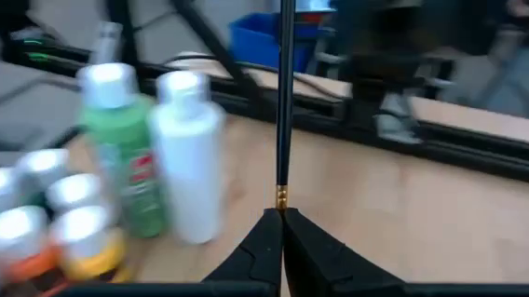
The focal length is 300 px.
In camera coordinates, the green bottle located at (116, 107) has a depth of 8 in.
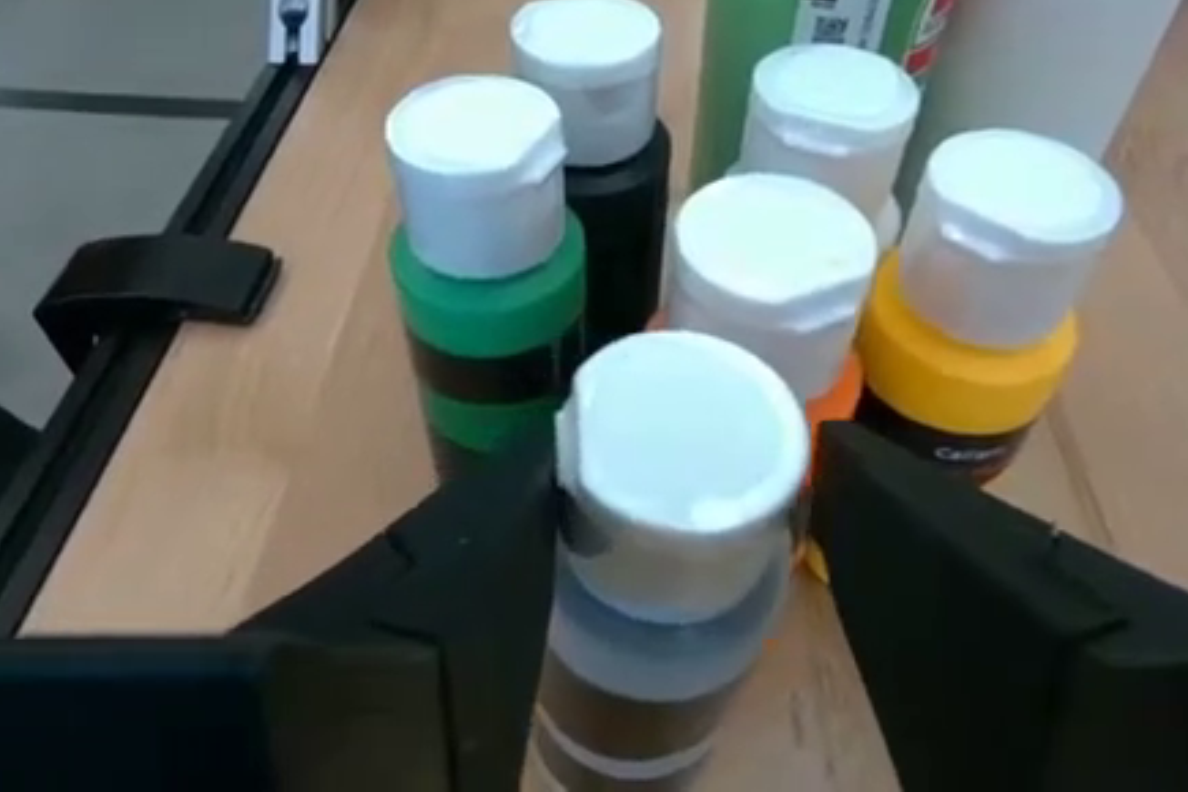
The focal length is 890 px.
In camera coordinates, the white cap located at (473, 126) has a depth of 5 in.
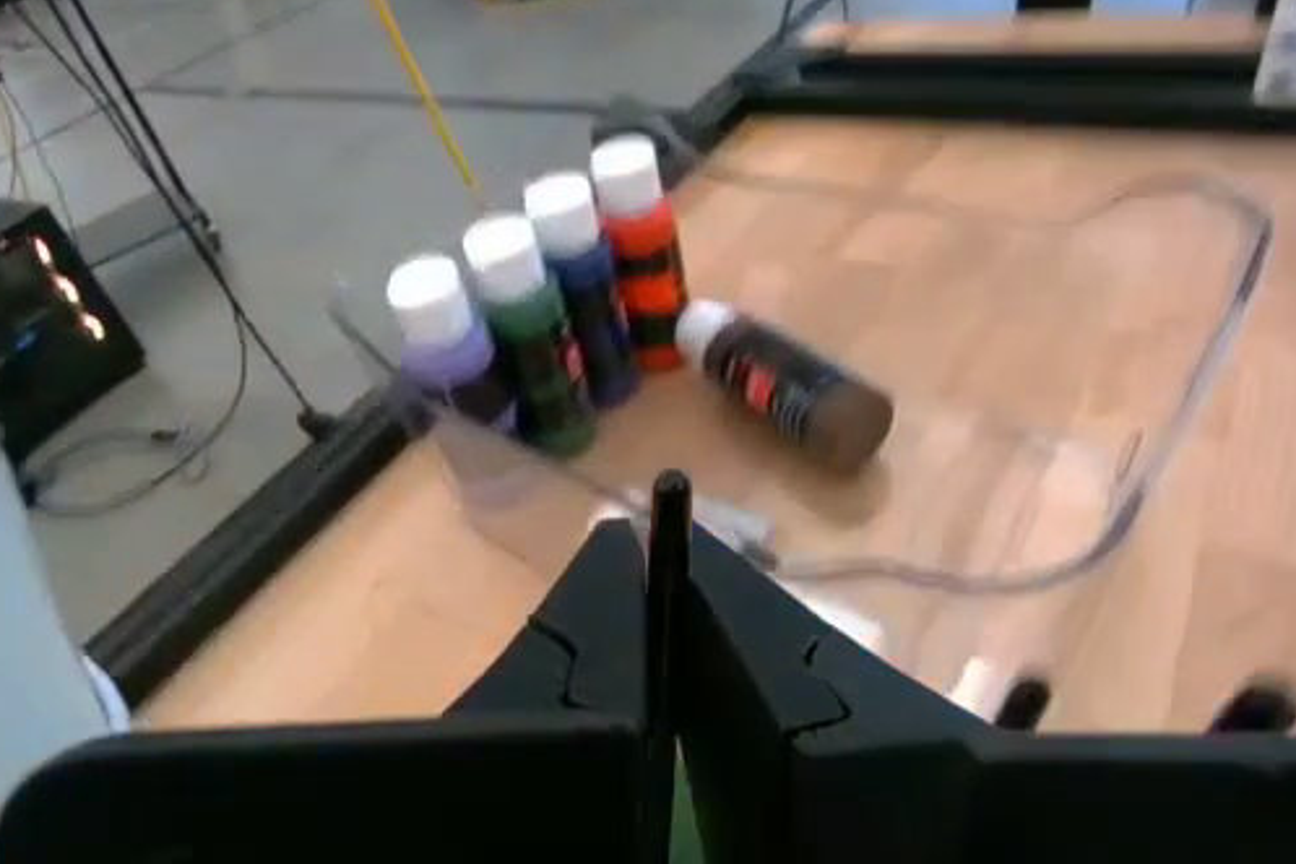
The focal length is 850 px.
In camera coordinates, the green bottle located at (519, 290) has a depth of 12 in.
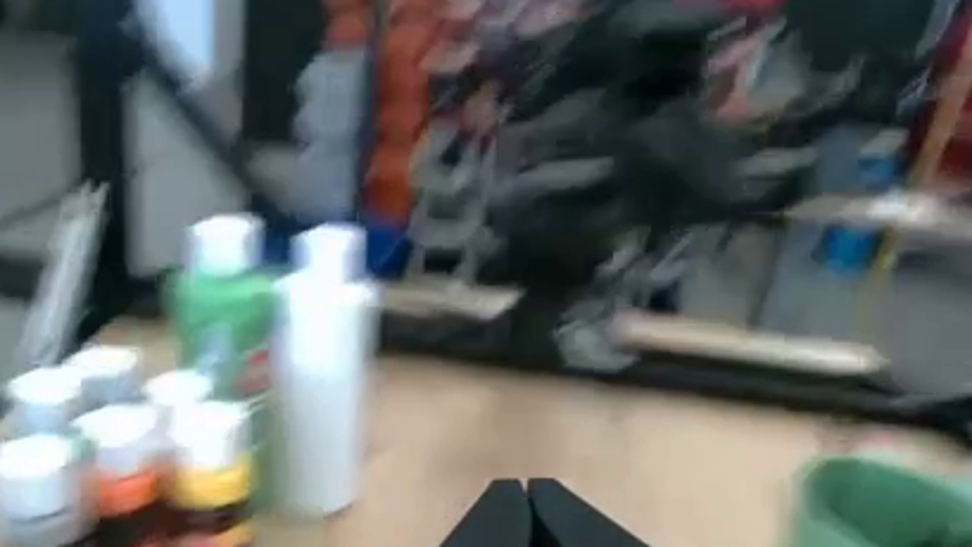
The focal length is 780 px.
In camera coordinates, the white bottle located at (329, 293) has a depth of 15 in.
